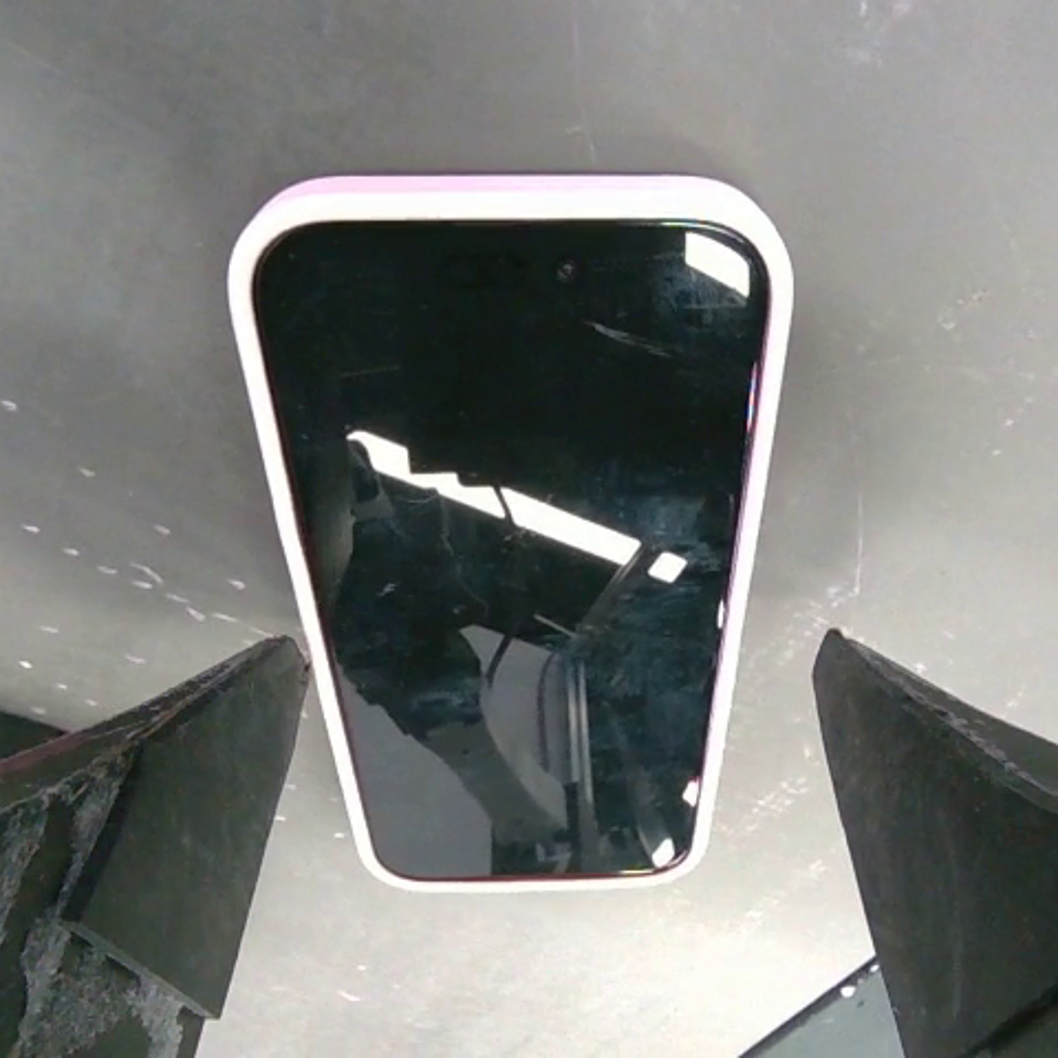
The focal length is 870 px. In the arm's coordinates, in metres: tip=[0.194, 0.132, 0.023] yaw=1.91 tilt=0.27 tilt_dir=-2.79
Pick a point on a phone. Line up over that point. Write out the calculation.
Phone: pixel (510, 375)
Where the gripper would land: (560, 623)
Offset right in the image ~ -0.007 m
Offset up in the image ~ 0.048 m
Image right, in the arm's axes = (cos(yaw), sin(yaw)) = (cos(1.91), sin(1.91)) = (-0.333, 0.943)
Image up, in the arm's axes = (-sin(yaw), cos(yaw)) = (-0.943, -0.333)
Move = offset right * image right + offset up * image up = -0.007 * (-0.333, 0.943) + 0.048 * (-0.943, -0.333) = (-0.043, -0.023) m
Goal = tip + move = (0.194, 0.132) + (-0.043, -0.023) = (0.151, 0.109) m
Length of the move = sqrt((-0.043)**2 + (-0.023)**2) = 0.049 m
Lined up before moving (within 0.02 m)? 0.049 >= 0.02, so no
